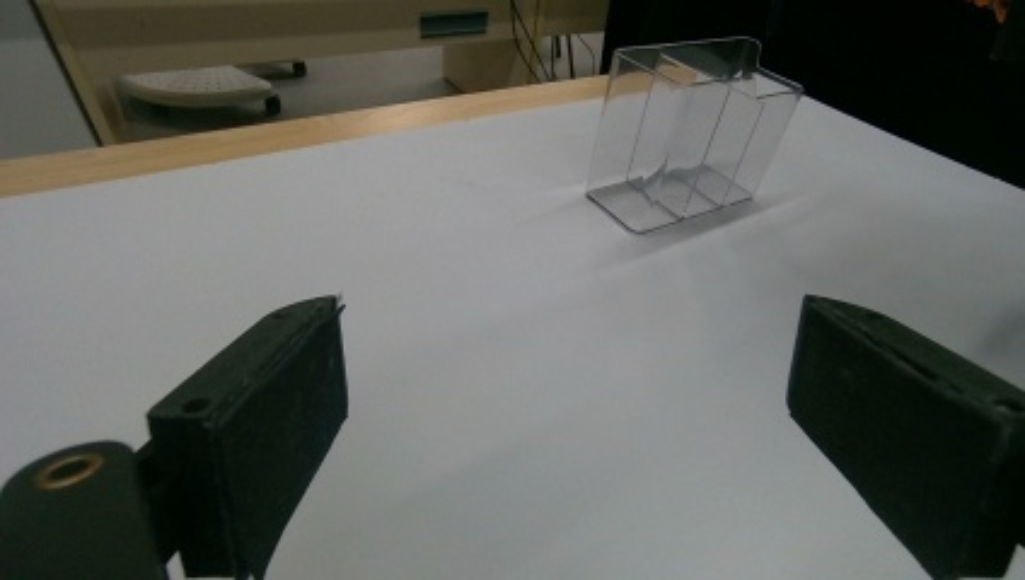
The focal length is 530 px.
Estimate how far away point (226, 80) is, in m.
1.614
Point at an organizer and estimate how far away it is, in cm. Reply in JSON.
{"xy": [699, 109], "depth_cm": 29.9}
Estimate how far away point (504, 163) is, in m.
0.405
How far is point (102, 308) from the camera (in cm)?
25.7
